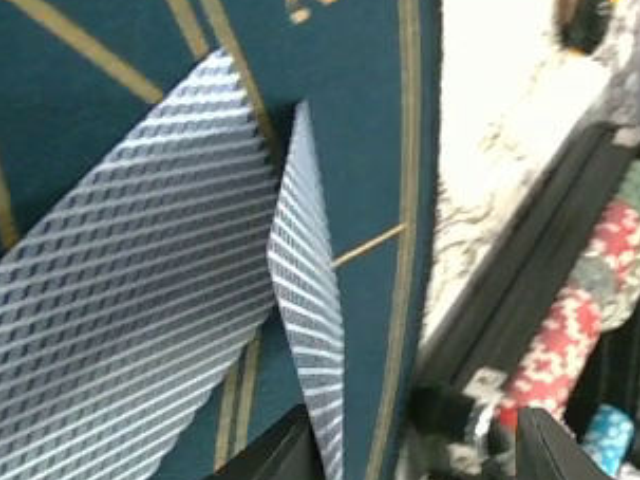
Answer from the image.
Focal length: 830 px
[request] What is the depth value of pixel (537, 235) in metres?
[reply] 0.344 meters
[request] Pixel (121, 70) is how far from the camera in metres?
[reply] 0.150 meters
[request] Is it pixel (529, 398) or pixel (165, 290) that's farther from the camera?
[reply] pixel (529, 398)
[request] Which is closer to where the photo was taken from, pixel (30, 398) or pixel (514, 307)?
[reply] pixel (30, 398)
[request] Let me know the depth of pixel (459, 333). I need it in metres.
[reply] 0.306 meters
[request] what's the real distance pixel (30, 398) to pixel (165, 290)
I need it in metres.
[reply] 0.034 meters
